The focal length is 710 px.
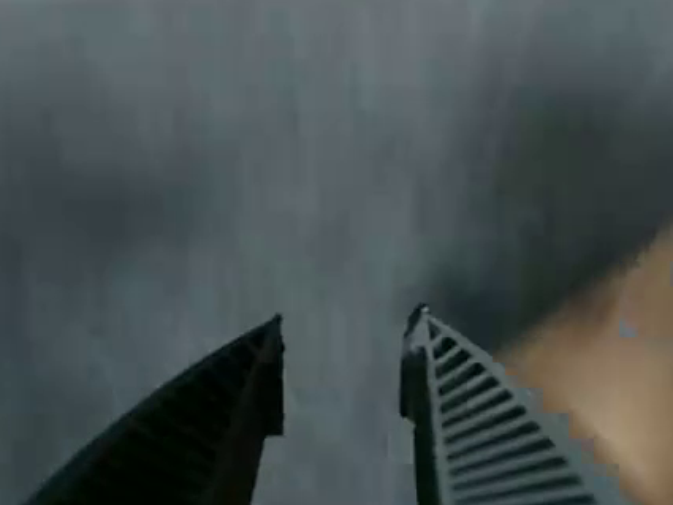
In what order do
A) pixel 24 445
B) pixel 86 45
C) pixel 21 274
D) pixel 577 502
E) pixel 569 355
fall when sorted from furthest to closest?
1. pixel 86 45
2. pixel 21 274
3. pixel 24 445
4. pixel 569 355
5. pixel 577 502

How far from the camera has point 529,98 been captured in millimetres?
310

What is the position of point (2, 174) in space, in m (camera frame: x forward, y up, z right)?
(0.341, 0.037, -0.161)

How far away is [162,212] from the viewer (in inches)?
12.56

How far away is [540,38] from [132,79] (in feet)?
0.635

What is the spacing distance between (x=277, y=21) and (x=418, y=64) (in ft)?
0.244

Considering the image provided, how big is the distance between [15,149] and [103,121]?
46 millimetres

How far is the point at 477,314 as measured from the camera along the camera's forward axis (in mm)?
281

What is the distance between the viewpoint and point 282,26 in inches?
13.56

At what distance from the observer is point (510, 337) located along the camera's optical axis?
0.276m

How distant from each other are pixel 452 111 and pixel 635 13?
9.2cm

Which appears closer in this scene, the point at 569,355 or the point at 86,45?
the point at 569,355

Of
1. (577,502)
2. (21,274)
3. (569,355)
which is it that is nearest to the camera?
(577,502)

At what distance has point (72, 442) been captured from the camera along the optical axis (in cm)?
28.8

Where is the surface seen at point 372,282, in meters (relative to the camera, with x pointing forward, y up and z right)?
(0.292, -0.012, 0.015)

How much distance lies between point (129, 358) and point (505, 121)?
189 millimetres

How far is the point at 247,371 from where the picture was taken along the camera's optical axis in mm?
123

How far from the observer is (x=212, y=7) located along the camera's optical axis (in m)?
0.355

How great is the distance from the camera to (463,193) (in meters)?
0.299

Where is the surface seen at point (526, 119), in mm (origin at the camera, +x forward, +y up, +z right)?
(307, 57, 81)

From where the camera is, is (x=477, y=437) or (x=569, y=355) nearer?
(x=477, y=437)

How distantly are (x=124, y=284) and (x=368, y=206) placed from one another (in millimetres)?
111
